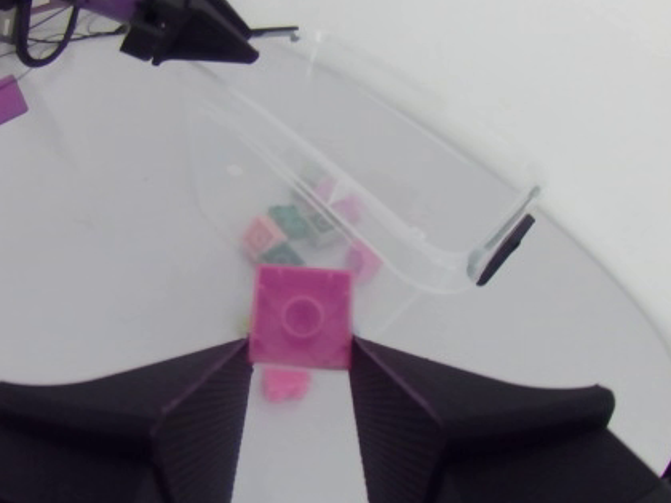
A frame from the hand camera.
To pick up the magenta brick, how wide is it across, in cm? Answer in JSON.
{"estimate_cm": 2.8}
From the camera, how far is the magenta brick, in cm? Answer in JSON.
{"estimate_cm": 10.3}
